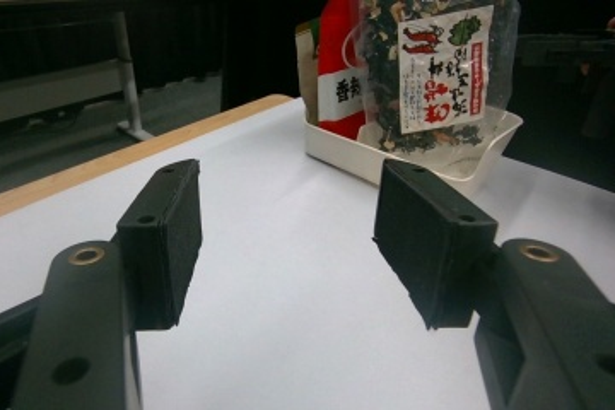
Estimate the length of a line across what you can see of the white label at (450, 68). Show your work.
True size ≈ 8.9 cm
Edges: (401, 70), (488, 68)
Size in pixels = √((488 - 401)² + (70 - 68)²) = 87 px
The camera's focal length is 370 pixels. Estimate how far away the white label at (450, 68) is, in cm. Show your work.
Distance = focal length · true size / size in pixels = 370 · 8.9 / 87 = 37.9 cm
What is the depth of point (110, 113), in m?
2.18
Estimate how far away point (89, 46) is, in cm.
200.9
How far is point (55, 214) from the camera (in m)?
0.39
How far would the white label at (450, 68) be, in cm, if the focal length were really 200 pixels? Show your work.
Distance = focal length · true size / size in pixels = 200 · 8.9 / 87 = 20.5 cm
